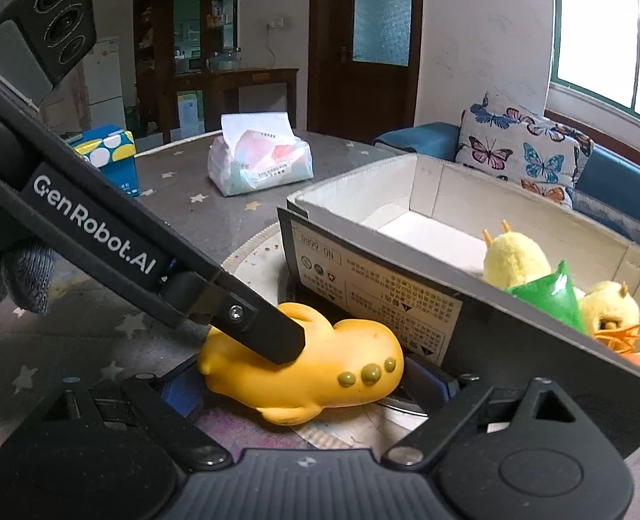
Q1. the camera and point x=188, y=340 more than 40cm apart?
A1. No.

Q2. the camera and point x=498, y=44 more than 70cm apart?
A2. Yes.

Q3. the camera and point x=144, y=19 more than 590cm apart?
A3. No.

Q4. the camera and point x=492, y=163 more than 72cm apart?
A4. Yes.

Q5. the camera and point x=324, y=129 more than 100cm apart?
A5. Yes.

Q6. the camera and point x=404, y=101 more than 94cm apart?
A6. Yes.

